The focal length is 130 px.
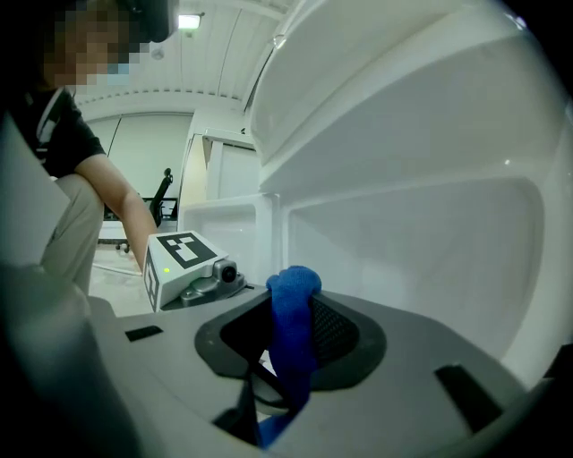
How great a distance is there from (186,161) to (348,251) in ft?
9.44

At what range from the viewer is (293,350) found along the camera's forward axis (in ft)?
0.26

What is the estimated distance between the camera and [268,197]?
0.22 meters

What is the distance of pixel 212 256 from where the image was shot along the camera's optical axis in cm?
13.6

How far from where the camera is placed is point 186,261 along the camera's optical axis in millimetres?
105

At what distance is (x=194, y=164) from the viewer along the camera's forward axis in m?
1.98

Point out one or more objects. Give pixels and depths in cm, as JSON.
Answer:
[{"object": "cloth", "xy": [291, 332], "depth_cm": 8.4}]

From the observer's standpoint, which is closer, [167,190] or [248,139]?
[248,139]

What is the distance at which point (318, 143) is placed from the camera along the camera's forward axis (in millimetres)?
82

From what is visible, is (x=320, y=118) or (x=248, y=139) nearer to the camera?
(x=320, y=118)

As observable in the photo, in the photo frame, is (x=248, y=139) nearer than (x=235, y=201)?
No

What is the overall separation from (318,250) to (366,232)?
0.348ft

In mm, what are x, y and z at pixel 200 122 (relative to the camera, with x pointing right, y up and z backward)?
(-1927, 2330, -2250)

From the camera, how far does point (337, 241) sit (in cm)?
23.2

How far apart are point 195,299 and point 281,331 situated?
0.08m

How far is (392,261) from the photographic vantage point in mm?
200

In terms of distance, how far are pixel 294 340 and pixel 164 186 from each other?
2.81 metres

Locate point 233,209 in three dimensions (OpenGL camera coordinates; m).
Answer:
(-0.108, 0.034, -0.257)
